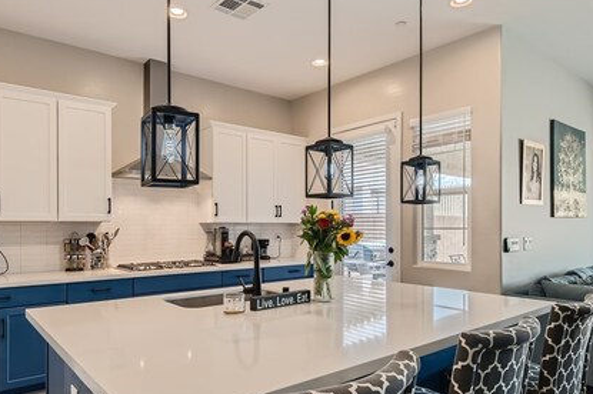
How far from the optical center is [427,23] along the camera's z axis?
3.75 meters

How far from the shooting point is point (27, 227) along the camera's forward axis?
371cm

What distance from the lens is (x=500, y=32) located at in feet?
12.5

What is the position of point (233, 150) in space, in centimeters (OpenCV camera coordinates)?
(-71, -51, 488)

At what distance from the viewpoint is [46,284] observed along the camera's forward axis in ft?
10.8

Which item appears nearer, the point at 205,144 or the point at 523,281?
the point at 523,281

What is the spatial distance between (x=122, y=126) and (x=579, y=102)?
5065 millimetres

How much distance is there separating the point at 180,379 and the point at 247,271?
11.0ft

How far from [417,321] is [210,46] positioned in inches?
132

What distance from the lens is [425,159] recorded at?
2.84 m

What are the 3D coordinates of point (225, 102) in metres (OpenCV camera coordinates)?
(-0.87, -1.13, 5.29)

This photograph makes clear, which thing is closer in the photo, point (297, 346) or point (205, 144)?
point (297, 346)

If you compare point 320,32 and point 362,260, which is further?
point 362,260

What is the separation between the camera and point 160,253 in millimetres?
4564

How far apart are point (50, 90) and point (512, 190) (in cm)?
420

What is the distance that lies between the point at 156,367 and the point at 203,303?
1.11m

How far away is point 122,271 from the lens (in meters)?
3.75

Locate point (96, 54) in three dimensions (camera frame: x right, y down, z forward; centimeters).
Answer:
(-196, -138, 425)

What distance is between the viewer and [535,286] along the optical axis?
387 cm

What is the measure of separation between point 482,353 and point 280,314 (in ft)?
3.00

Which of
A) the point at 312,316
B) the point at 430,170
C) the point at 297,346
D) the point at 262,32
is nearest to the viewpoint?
the point at 297,346

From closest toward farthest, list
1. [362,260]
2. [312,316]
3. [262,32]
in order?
[312,316] → [262,32] → [362,260]

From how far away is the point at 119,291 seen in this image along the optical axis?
3614 mm
